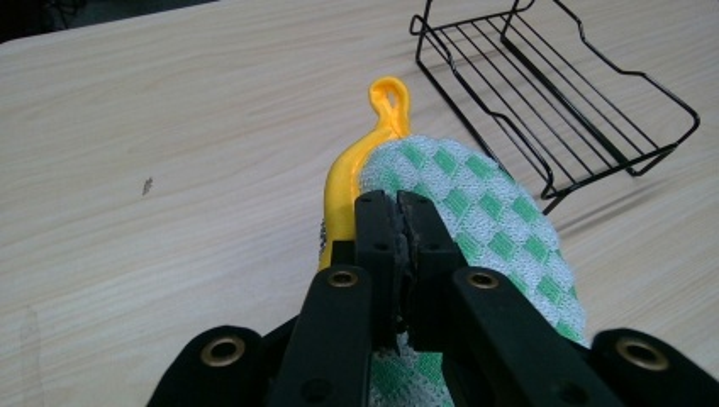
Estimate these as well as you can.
**Question:** Is distance camera to the rack @ (551, 94) smaller than 0.7m? Write 1 for yes and 0 for no.
**Answer:** 1

**Question:** Tell me whether the pot holder @ (475, 212) is closer to the camera than point (363, 83). Write 1 for yes and 0 for no.
**Answer:** 1

**Question:** Taking point (419, 338) as the closer one, how much farther is point (548, 151)? Tell me briefly.
**Answer:** That's about 0.236m.

